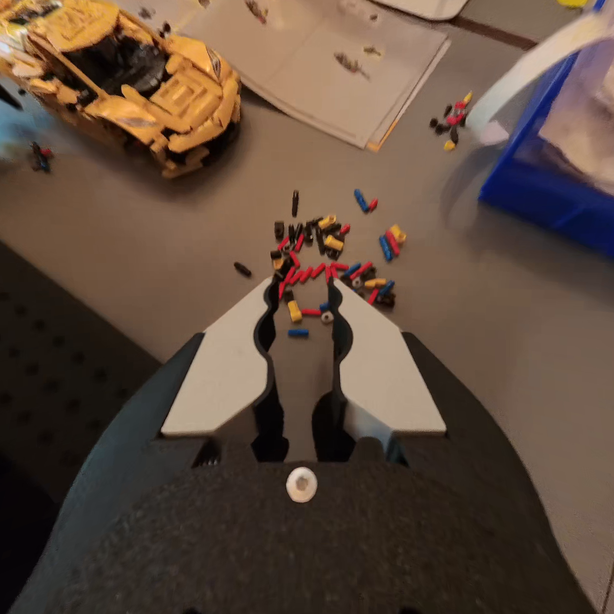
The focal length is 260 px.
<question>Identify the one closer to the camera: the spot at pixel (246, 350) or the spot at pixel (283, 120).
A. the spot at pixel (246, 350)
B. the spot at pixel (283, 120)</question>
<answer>A</answer>
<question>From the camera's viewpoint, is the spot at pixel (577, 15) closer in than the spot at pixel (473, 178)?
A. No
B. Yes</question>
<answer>A</answer>
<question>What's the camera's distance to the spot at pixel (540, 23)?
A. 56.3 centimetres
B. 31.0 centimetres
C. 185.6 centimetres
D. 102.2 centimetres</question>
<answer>B</answer>
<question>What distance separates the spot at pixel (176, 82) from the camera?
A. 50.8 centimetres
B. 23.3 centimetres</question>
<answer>B</answer>
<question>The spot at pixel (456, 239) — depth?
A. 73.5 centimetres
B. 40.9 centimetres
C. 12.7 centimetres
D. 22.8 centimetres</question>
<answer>D</answer>
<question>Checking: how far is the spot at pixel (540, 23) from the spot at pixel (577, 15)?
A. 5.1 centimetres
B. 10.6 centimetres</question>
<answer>A</answer>
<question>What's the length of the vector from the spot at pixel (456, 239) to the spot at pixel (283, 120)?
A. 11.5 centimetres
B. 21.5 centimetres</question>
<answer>B</answer>
